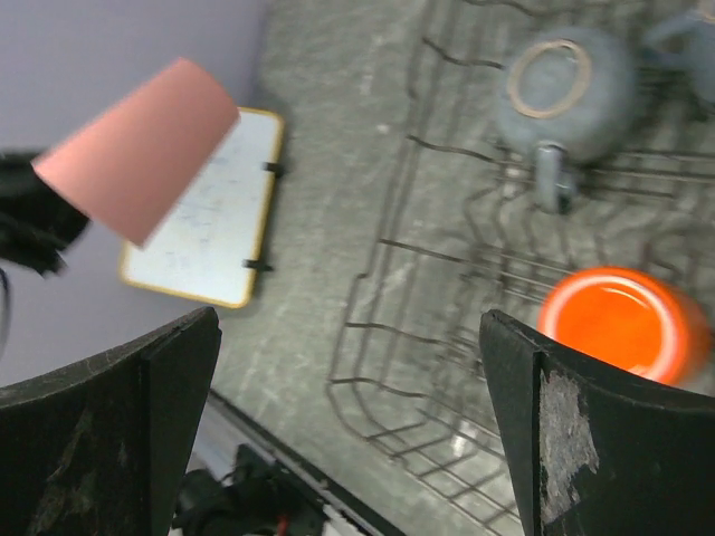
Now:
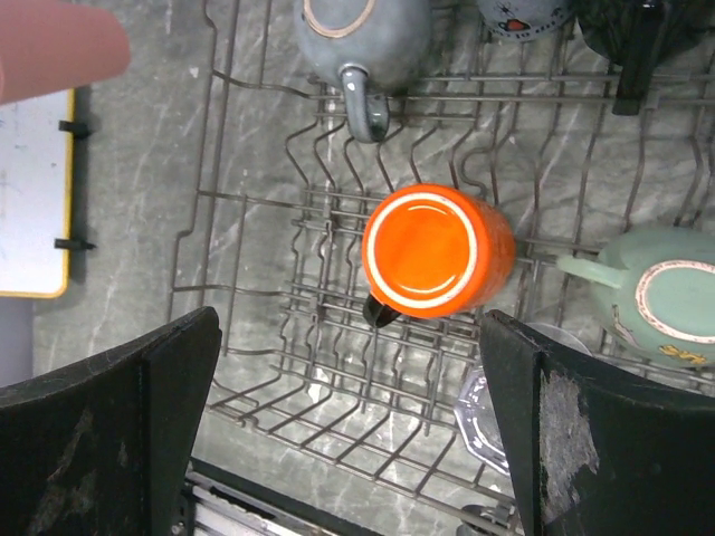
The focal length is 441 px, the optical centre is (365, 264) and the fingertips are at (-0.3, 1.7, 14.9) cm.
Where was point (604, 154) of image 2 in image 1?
out of view
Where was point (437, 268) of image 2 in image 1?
[623, 352]
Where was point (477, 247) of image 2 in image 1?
[671, 339]
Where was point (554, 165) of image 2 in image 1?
out of view
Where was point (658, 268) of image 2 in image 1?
out of view
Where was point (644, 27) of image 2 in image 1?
out of view
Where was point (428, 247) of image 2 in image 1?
[614, 330]
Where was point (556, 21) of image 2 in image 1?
out of view
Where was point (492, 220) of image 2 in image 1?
[690, 312]
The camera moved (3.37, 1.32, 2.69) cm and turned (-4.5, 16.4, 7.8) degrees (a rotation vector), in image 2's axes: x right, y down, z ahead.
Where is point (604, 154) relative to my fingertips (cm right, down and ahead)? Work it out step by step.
Same point in image 1: out of view, so can't triangulate
Estimated depth ≈ 30.4 cm
Right of the camera ≈ 16.7 cm
Down from the camera ≈ -7.7 cm
From the fingertips = (right, down, depth) - fingertips = (16.7, -7.7, 30.4) - (-0.3, 1.7, 14.9) = (17.0, -9.4, 15.5) cm
Would closing now pinch that exact spot? no
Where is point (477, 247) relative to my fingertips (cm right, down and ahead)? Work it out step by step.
Same point in image 1: (671, 339)
Lens distortion: too large to triangulate
Estimated depth ≈ 25.2 cm
Right of the camera = (x - centre x) · depth / focal length = (477 - 365) · 25.2 / 441 = 6.4 cm
Down from the camera = (y - centre y) · depth / focal length = (247 - 264) · 25.2 / 441 = -1.0 cm
From the fingertips = (right, down, depth) - fingertips = (6.4, -1.0, 25.2) - (-0.3, 1.7, 14.9) = (6.7, -2.7, 10.3) cm
Would closing now pinch that exact spot? no
